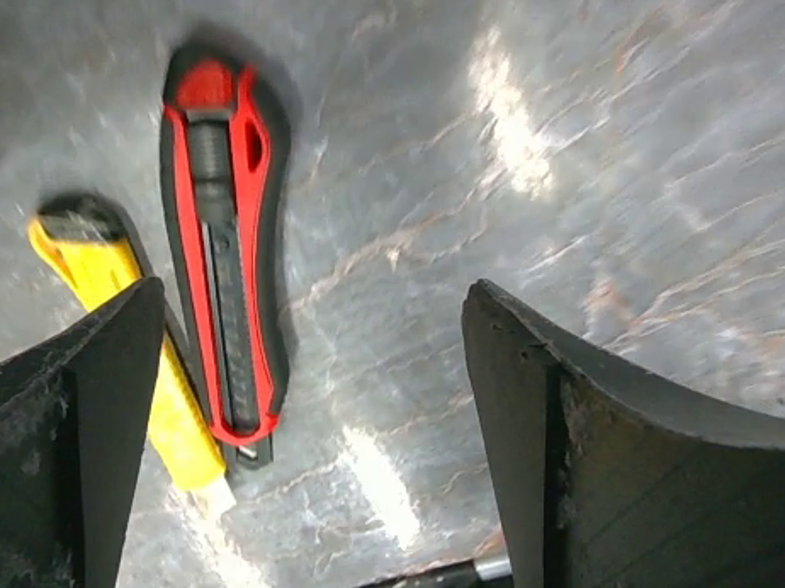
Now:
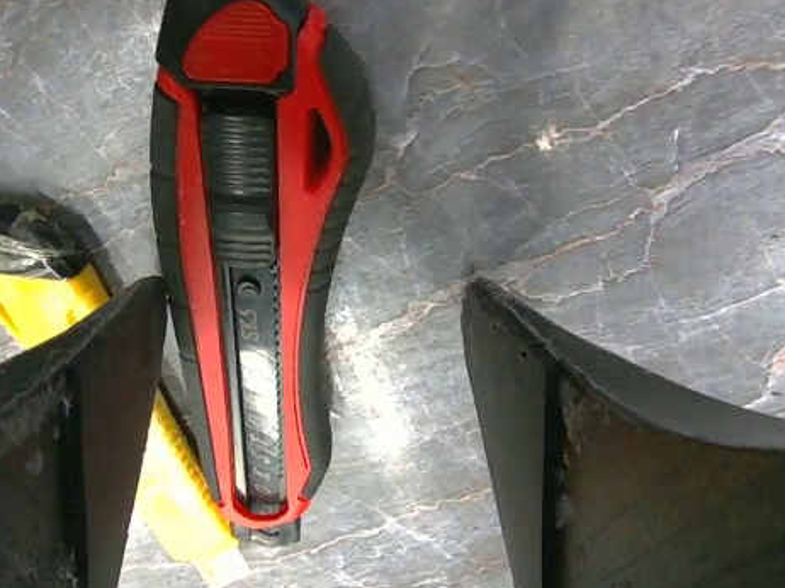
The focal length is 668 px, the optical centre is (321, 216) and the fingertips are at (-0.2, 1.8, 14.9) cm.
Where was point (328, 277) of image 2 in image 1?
[272, 234]
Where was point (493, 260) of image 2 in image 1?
[386, 230]
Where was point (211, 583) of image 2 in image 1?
[207, 519]
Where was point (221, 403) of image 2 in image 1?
[210, 341]
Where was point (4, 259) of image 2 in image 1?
[73, 231]
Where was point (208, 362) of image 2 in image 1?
[199, 306]
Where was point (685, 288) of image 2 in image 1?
[514, 247]
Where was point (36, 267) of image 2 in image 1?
[93, 238]
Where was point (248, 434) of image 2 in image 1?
[230, 365]
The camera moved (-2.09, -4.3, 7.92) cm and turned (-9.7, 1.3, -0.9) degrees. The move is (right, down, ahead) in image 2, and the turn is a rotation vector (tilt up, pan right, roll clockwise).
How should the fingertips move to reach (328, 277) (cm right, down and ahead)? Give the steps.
Match in image 1: (272, 234)
Lens distortion: small
With the camera's turn undone = (272, 234) rotated by (9.7, -1.3, 0.9) degrees = (257, 119)
Shift in y = 119 − 277 = -158 px
Pixels from centre = 119 − 216 = -97 px
Depth = (focal length × move down − pixels from centre × move ahead) ÷ shift = (668 × (-4.3) − (-97) × 7.92) ÷ (-158) = (-2872.4 − (-768.24)) ÷ (-158) = -2104.16 ÷ (-158) = 13.3 cm
Right of the camera = (x − centre x) × depth ÷ focal length = (328 − 321) × 13.3 ÷ 668 = 0.1 cm
Down from the camera = (y − centre y) × depth ÷ focal length = (277 − 216) × 13.3 ÷ 668 = 1.2 cm
Offset = (right, down, depth) − fingertips = (0.1, 1.2, 13.3) − (-0.2, 1.8, 14.9) = (0.3, -0.6, -1.6) cm
Between the fingers? maybe
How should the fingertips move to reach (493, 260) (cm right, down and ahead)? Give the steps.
Match in image 1: (386, 230)
Lens distortion: small
With the camera's turn undone = (386, 230) rotated by (9.7, -1.3, 0.9) degrees = (372, 117)
Shift in y = 117 − 260 = -143 px
Pixels from centre = 117 − 216 = -99 px
Depth = (focal length × move down − pixels from centre × move ahead) ÷ shift = (668 × (-4.3) − (-99) × 7.92) ÷ (-143) = (-2872.4 − (-784.08)) ÷ (-143) = -2088.32 ÷ (-143) = 14.6 cm
Right of the camera = (x − centre x) × depth ÷ focal length = (493 − 321) × 14.6 ÷ 668 = 3.8 cm
Down from the camera = (y − centre y) × depth ÷ focal length = (260 − 216) × 14.6 ÷ 668 = 1.0 cm
Offset = (right, down, depth) − fingertips = (3.8, 1.0, 14.6) − (-0.2, 1.8, 14.9) = (4.0, -0.8, -0.3) cm
Between the fingers? maybe
